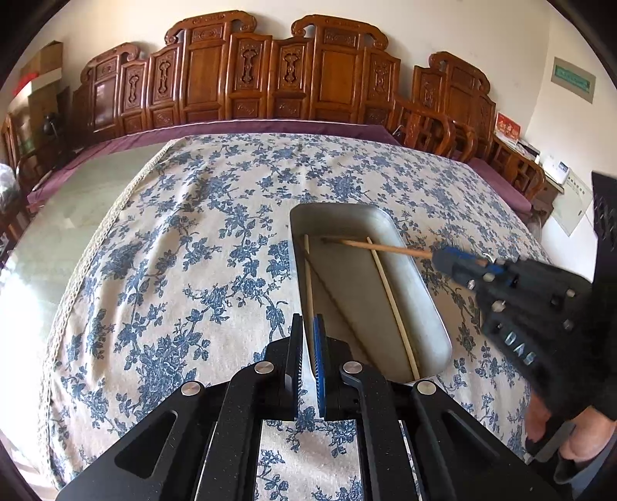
Estimate the camera's range to the chopstick @ (382, 247).
=> 10 in
depth of the metal tray @ (421, 287)
=> 8 in
Hey, which is nearer the camera, point (318, 427) or point (177, 343)?
=> point (318, 427)
Estimate the camera's range to point (416, 318).
=> 9 in
What's the range from the camera to point (211, 99)?
=> 38 in
Find the distance between point (504, 211) and the camera.
=> 19 in
